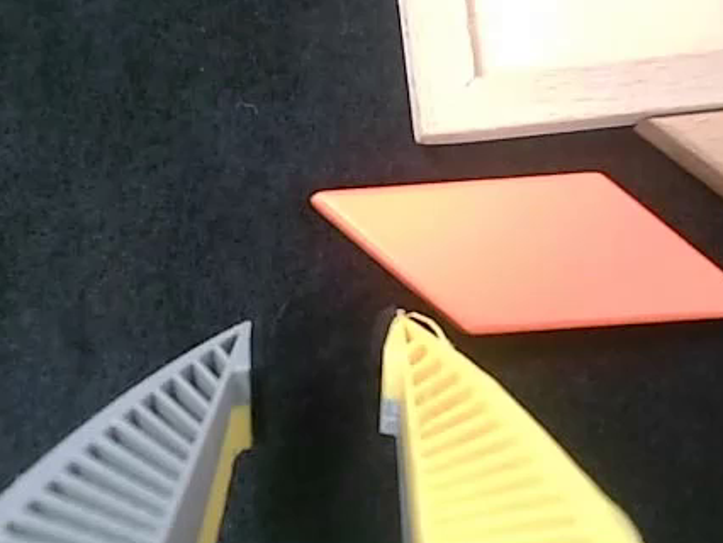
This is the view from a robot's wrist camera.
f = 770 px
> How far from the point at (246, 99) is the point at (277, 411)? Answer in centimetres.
About 5.5 centimetres.
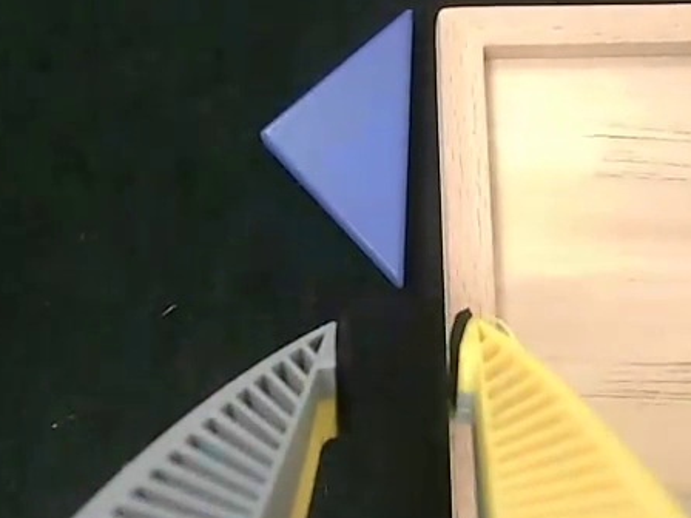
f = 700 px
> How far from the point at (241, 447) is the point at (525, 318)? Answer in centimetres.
About 8.2 centimetres.
